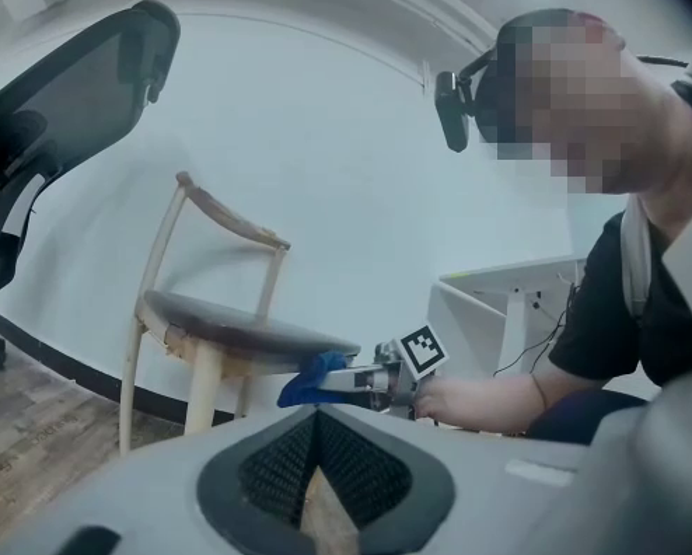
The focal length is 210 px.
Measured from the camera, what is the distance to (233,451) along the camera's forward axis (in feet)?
0.169

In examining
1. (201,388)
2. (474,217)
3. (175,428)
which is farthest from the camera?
(474,217)

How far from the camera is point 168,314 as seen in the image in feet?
0.625

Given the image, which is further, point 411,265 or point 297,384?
point 411,265

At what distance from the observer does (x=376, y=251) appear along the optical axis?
2.728ft

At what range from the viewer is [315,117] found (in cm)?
83.8

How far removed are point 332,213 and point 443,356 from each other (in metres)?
0.639

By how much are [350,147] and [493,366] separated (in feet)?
4.480

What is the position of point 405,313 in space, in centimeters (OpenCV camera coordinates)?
(24.2, 14.0, 84.7)

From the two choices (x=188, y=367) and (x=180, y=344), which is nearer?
(x=180, y=344)

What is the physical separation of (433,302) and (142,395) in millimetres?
1171

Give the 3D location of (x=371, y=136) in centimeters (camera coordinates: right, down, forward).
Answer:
(13.9, -66.8, 93.9)

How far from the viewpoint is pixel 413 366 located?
261mm

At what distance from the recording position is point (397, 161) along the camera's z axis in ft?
3.178

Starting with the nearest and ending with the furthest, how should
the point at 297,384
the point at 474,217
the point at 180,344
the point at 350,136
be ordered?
the point at 180,344 < the point at 297,384 < the point at 350,136 < the point at 474,217

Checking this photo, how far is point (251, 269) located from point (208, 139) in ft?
1.811

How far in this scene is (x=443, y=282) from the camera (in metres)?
0.957

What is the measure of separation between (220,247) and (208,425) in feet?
1.907

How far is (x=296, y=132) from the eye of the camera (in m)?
0.786

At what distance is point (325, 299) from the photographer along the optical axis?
2.359 ft

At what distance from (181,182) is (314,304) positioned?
1.696 feet

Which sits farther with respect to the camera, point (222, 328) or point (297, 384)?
point (297, 384)

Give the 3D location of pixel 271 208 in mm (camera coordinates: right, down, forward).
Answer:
(-252, -246, 693)
